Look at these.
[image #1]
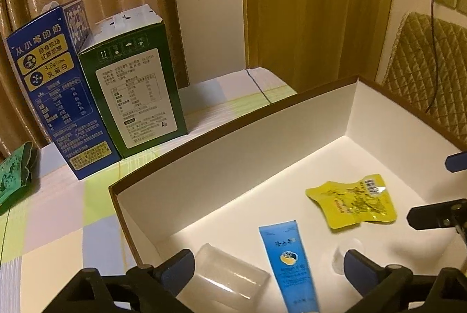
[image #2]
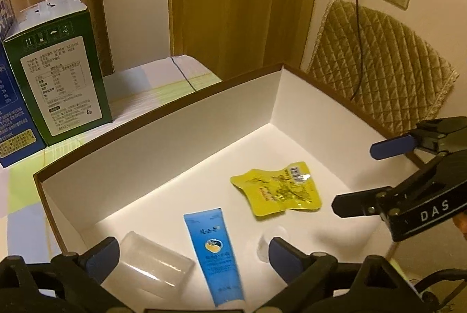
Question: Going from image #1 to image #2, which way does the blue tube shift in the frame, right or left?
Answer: left

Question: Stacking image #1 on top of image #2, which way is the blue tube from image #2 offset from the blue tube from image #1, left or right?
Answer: left

